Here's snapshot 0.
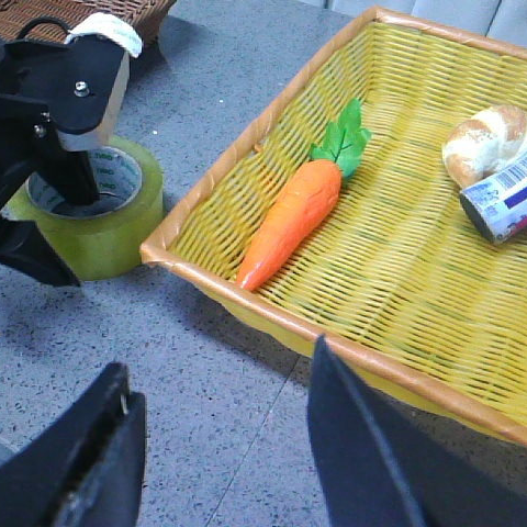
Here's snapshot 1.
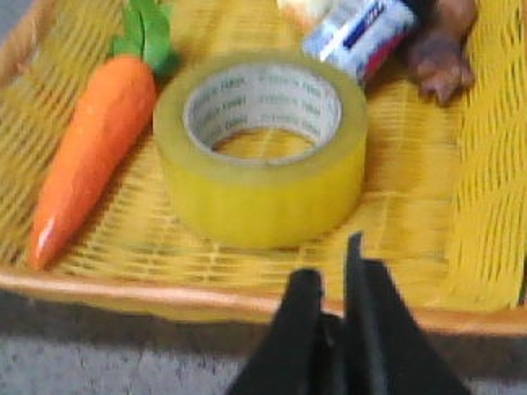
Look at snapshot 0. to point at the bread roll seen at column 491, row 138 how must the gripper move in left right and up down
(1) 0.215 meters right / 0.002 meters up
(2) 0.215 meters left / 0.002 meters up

(1)

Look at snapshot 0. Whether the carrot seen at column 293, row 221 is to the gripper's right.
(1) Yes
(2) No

(1)

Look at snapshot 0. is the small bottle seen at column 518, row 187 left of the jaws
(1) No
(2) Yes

(1)

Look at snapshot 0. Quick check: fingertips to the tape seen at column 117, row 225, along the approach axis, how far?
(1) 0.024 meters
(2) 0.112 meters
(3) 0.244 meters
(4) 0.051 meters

(3)

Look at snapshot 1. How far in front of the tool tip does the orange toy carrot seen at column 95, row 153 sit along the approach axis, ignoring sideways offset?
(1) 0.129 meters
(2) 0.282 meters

(2)

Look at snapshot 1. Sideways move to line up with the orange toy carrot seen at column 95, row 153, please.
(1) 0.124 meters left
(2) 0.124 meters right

(1)

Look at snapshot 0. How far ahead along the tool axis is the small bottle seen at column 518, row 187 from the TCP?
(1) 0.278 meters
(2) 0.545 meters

(1)

